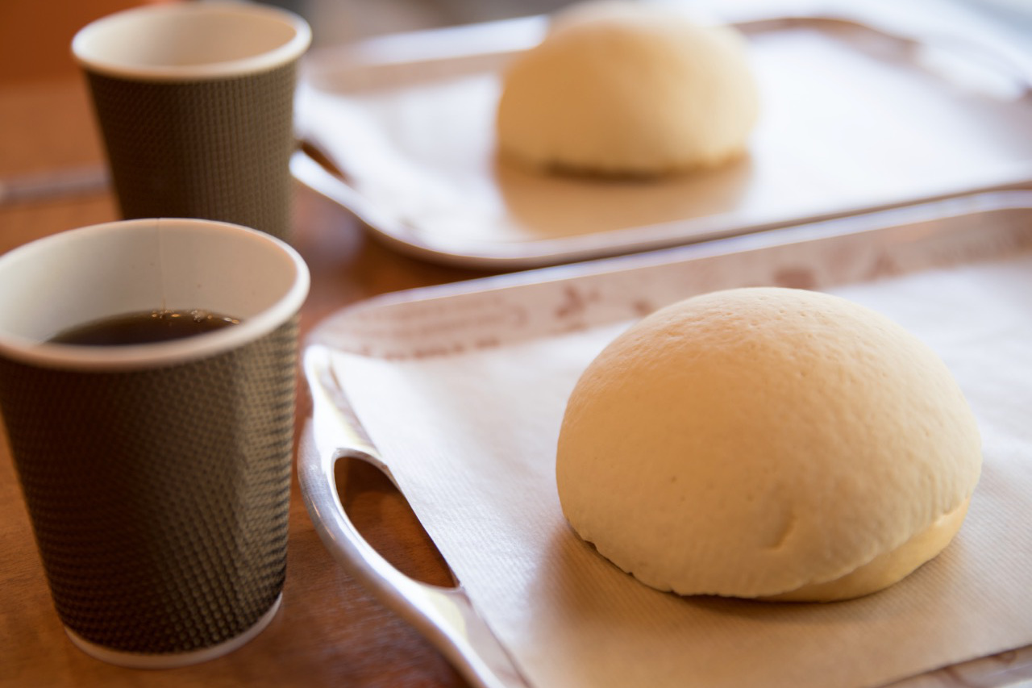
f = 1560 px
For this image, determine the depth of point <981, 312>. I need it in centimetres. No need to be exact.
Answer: approximately 52 centimetres
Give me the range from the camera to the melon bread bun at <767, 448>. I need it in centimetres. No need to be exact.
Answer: approximately 39 centimetres
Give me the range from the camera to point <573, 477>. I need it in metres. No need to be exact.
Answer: approximately 0.41 metres
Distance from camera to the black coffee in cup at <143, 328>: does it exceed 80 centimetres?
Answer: nope
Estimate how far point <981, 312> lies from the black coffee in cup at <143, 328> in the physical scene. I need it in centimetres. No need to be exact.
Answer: approximately 28 centimetres
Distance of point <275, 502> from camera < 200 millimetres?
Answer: nope
